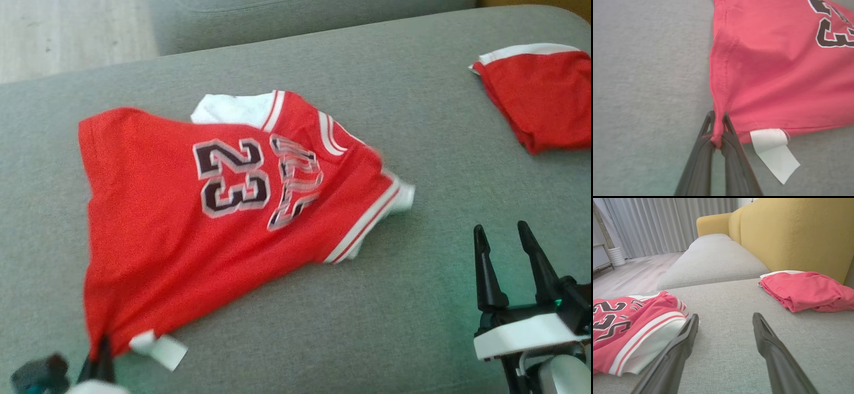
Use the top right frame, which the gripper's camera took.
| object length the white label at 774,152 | 5.2 cm |
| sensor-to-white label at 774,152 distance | 12.7 cm |
